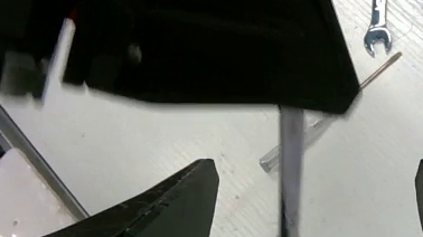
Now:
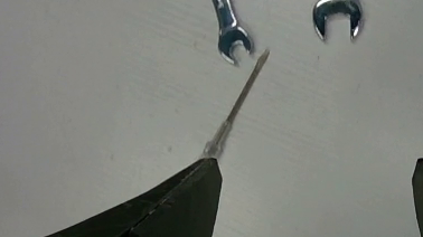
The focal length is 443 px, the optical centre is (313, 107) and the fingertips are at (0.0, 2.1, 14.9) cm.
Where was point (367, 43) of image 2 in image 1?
out of view
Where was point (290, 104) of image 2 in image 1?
[403, 100]
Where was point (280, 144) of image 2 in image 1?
[383, 128]
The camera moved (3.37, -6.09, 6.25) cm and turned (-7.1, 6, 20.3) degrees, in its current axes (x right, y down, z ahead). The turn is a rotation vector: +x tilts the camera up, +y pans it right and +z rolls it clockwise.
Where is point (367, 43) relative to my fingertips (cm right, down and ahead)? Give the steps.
In image 1: out of view, so can't triangulate
Estimated depth ≈ 26.0 cm
Right of the camera = (x - centre x) * depth / focal length = (367 - 313) * 26.0 / 443 = 3.2 cm
Down from the camera = (y - centre y) * depth / focal length = (43 - 107) * 26.0 / 443 = -3.8 cm
Offset = (right, down, depth) - fingertips = (3.2, -3.8, 26.0) - (0.0, 2.1, 14.9) = (3.2, -5.9, 11.1) cm
Is that point where the fingertips would close? no
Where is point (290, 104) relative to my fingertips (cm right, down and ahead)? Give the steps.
In image 1: (403, 100)
Lens distortion: small
Corrected for the turn = (403, 100) rotated by (7.1, -6, -20.3) degrees = (340, 24)
Parallax in y = 24 - 104 = -80 px
Pixels from centre = 24 - 107 = -83 px
Depth = (focal length * move down - pixels from centre * move ahead) / parallax = (443 * (-6.09) - (-83) * 6.25) / (-80) = (-2697.87 - (-518.75)) / (-80) = -2179.12 / (-80) = 27.2 cm
Right of the camera = (x - centre x) * depth / focal length = (290 - 313) * 27.2 / 443 = -1.4 cm
Down from the camera = (y - centre y) * depth / focal length = (104 - 107) * 27.2 / 443 = -0.2 cm
Offset = (right, down, depth) - fingertips = (-1.4, -0.2, 27.2) - (0.0, 2.1, 14.9) = (-1.4, -2.3, 12.3) cm
Is that point where the fingertips would close? no
